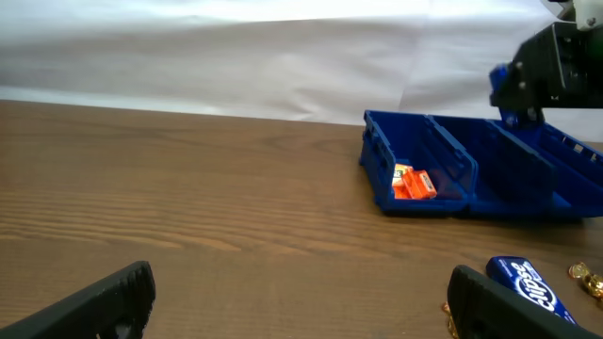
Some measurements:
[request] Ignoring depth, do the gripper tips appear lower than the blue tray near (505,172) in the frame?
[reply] Yes.
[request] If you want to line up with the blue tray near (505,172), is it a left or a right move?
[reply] Right, as far as I can tell.
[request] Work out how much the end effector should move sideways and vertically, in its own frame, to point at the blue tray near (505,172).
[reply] It's 27.7 cm right and 12.1 cm down.
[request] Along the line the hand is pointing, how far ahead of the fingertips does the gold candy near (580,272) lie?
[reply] 18.4 cm ahead.
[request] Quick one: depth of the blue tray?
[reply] Somewhere near 42.8 cm.
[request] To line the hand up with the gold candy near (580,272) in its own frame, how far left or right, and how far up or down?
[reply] You'd move 28.8 cm right and 16.3 cm down.
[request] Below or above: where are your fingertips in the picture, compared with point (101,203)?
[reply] In the picture, the fingertips are below point (101,203).
